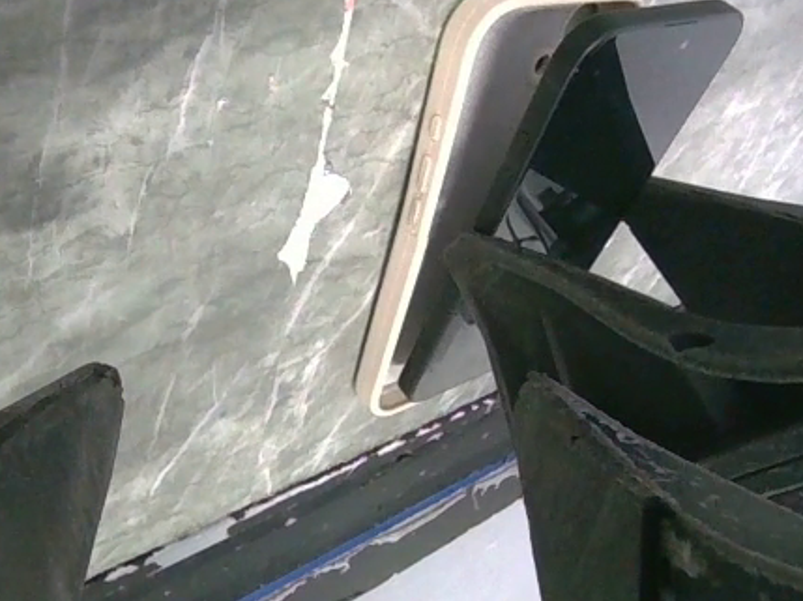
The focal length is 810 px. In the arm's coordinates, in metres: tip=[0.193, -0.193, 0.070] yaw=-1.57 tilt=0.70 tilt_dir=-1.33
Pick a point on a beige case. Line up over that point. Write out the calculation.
Beige case: pixel (491, 2)
Where the gripper would land: (148, 220)
Offset right in the picture: about 0.099 m
Offset up in the picture: about 0.029 m
Picture right, in the arm's axes = (cos(yaw), sin(yaw)) = (cos(-1.57), sin(-1.57)) = (0.001, -1.000)
Picture up, in the arm's axes = (-sin(yaw), cos(yaw)) = (1.000, 0.001)
Move = offset right * picture right + offset up * picture up = 0.099 * (0.001, -1.000) + 0.029 * (1.000, 0.001) = (0.029, -0.099) m
New position = tip + move = (0.193, -0.193) + (0.029, -0.099) = (0.222, -0.292) m
Length of the move = sqrt(0.029^2 + (-0.099)^2) = 0.103 m
Lined up before moving (within 0.02 m)? 0.103 >= 0.02, so no
